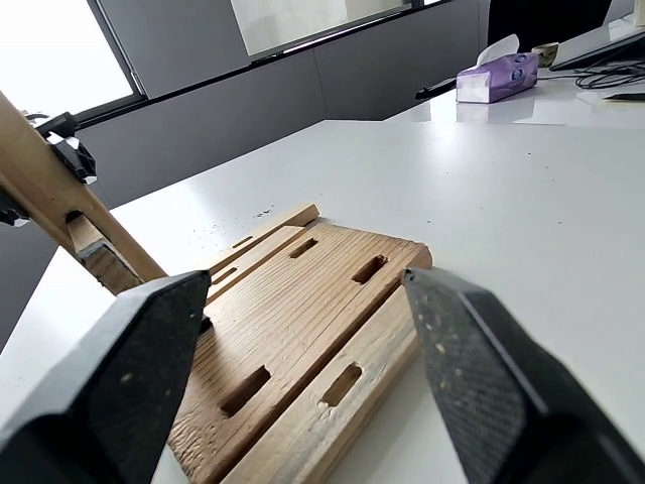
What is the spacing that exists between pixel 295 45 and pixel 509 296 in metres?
1.611

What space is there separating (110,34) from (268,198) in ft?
3.994

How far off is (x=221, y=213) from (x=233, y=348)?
1.223 feet

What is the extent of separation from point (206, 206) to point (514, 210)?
51.1 cm

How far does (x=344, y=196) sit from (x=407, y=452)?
0.351 meters

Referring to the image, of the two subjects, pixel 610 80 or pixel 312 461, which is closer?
pixel 312 461

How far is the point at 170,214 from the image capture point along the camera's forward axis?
62.2 centimetres

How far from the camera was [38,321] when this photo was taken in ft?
1.340

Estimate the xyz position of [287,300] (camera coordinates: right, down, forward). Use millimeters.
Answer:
(-22, 34, 248)

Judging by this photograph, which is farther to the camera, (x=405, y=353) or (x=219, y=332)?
(x=219, y=332)

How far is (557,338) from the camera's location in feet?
0.608

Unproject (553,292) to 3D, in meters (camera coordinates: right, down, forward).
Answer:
(0.165, 0.023, 0.212)

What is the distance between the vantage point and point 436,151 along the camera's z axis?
481 mm

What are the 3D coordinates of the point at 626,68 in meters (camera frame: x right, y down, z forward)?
(0.568, -0.349, 0.542)

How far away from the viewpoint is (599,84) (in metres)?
0.518

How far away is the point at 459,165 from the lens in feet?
1.369

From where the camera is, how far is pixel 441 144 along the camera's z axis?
19.63 inches

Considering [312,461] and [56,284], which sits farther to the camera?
[56,284]

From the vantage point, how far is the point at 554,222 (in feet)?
0.884

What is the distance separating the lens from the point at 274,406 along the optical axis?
17.2cm

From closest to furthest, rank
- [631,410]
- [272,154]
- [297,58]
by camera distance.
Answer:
[631,410] → [272,154] → [297,58]

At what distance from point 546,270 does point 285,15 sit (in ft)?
5.630

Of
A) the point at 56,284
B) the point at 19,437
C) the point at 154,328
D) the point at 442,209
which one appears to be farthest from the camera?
the point at 56,284
